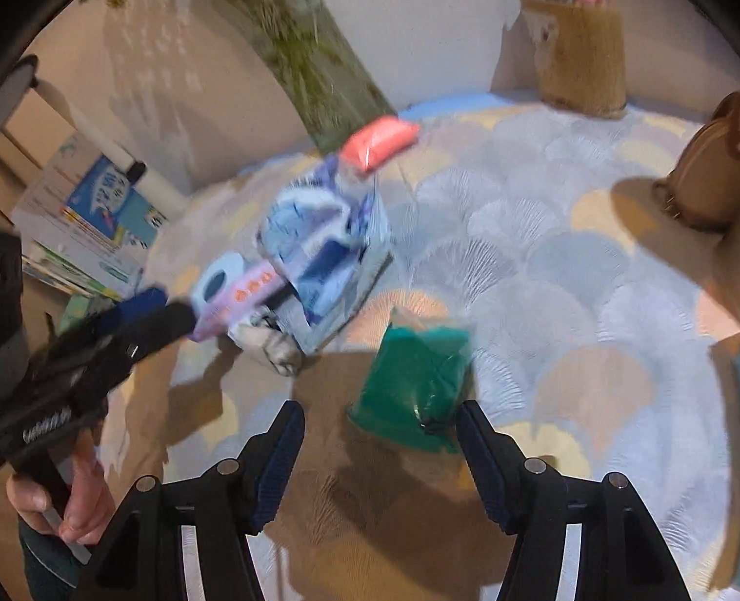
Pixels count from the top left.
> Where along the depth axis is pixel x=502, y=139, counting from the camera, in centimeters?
I'd say 19.1 centimeters.
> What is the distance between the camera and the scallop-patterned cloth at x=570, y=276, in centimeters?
It's roughly 12.5 centimeters from the lens.
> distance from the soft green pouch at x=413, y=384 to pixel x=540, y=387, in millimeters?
Somewhere around 56 millimeters.
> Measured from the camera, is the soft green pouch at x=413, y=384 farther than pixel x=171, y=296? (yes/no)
No.
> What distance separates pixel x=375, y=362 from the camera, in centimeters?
It's roughly 11.9 centimeters from the lens.
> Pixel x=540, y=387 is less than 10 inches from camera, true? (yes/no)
Yes.
